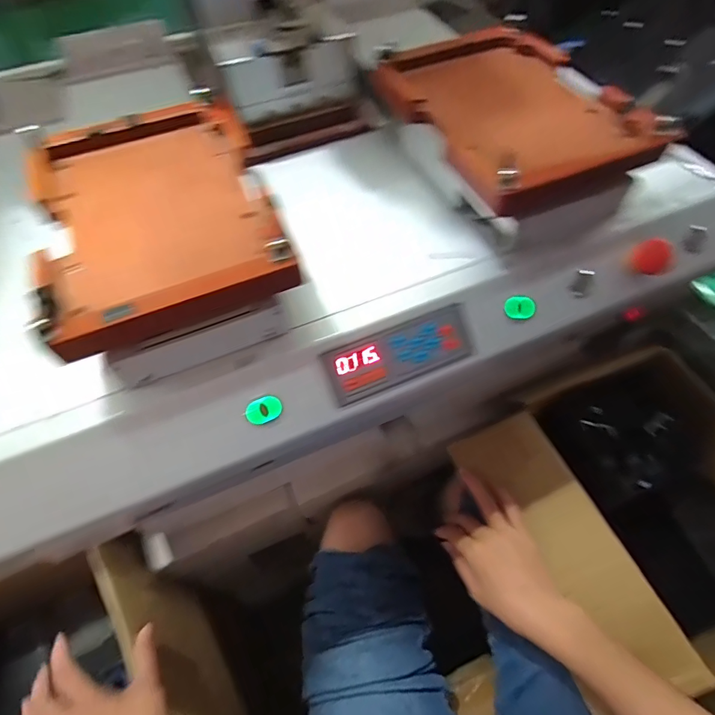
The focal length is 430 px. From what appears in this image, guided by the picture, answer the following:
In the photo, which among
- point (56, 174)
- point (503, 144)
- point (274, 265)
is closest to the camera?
point (274, 265)

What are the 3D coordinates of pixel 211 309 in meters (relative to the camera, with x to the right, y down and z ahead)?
(-0.094, -0.031, 0.278)

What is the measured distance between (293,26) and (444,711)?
713 mm

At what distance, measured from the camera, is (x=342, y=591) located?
50.8cm

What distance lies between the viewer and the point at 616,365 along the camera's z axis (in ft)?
1.789

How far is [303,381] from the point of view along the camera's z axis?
319 millimetres

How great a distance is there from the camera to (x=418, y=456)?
636 mm

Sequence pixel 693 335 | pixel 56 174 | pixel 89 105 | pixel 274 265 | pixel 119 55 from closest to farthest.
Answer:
pixel 274 265, pixel 56 174, pixel 89 105, pixel 119 55, pixel 693 335

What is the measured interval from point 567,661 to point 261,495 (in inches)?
15.19

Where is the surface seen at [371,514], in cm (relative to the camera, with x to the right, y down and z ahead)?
(2.0, 21.8, 59.9)

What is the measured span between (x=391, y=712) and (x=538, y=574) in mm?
210

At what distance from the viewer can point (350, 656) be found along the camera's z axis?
470mm

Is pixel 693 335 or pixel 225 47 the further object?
pixel 693 335

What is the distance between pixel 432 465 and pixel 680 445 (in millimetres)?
318

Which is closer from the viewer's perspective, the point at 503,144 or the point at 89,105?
the point at 503,144

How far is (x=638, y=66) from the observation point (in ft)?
1.692

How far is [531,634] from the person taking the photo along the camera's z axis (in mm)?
400

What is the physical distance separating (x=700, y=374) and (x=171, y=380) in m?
0.609

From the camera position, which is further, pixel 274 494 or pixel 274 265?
pixel 274 494

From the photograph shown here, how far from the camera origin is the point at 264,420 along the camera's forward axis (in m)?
0.305

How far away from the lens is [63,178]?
329 millimetres

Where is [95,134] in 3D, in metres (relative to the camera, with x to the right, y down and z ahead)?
(-0.211, -0.180, 0.349)

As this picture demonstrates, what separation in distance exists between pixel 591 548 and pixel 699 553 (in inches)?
8.07
